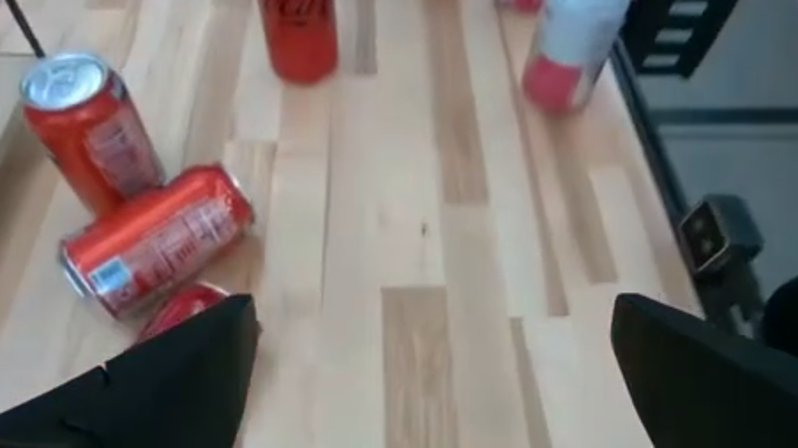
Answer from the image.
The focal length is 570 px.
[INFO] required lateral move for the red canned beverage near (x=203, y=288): Left.
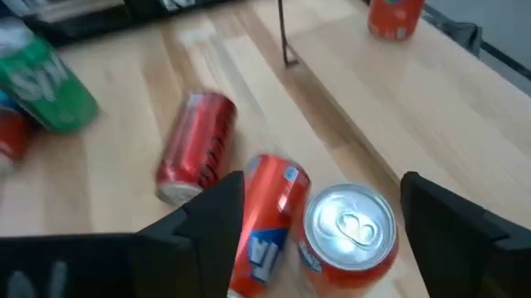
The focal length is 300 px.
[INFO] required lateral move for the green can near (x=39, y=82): Left.
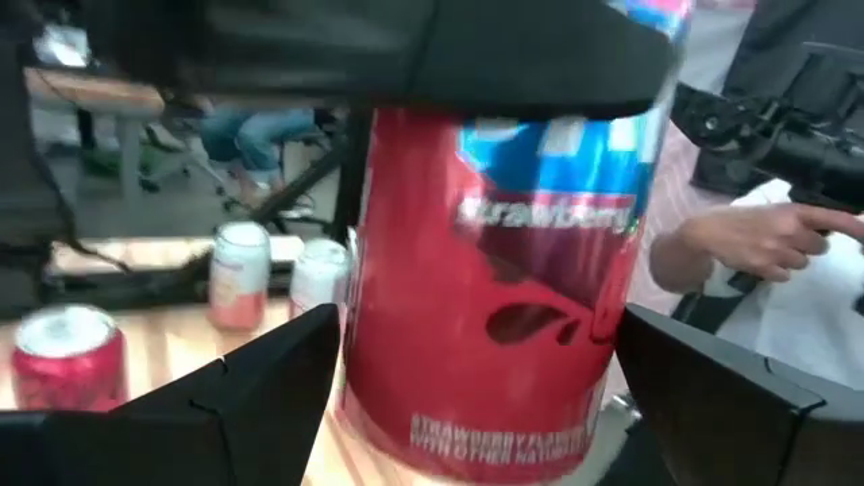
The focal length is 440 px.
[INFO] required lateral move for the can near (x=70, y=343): Left.
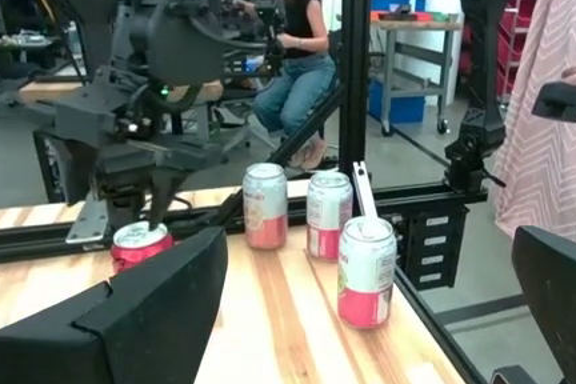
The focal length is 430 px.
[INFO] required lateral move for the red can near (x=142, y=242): Left.
